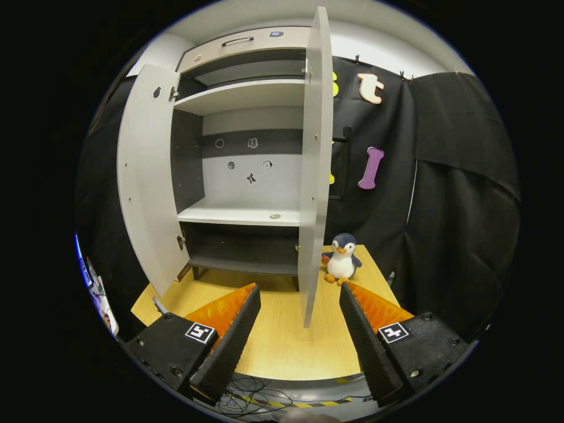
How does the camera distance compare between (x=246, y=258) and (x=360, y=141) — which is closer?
(x=246, y=258)

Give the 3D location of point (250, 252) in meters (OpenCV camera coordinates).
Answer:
(-0.125, 0.181, 0.673)

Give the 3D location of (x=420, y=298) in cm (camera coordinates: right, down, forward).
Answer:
(98.4, 68.5, 80.3)

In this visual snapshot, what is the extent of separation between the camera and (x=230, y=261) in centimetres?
62.3

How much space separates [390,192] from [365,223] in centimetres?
30.5

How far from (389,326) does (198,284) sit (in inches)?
30.28

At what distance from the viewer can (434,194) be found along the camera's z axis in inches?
30.66

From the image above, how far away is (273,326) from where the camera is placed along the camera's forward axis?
457 mm

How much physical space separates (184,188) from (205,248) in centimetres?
30.0

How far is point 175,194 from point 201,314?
60.7 cm

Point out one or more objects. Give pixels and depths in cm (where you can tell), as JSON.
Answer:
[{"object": "black cloth wall", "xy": [449, 194]}, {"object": "worktop", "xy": [284, 346], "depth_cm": 36.9}, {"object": "plush penguin", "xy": [342, 258], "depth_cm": 62.8}]

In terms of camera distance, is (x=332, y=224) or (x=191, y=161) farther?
(x=332, y=224)

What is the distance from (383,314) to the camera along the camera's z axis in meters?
0.079

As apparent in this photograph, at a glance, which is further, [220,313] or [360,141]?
[360,141]

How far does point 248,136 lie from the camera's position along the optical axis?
671 millimetres

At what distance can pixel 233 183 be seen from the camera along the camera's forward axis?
762mm

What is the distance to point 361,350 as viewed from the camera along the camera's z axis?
0.063 meters

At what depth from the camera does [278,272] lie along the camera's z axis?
566 mm
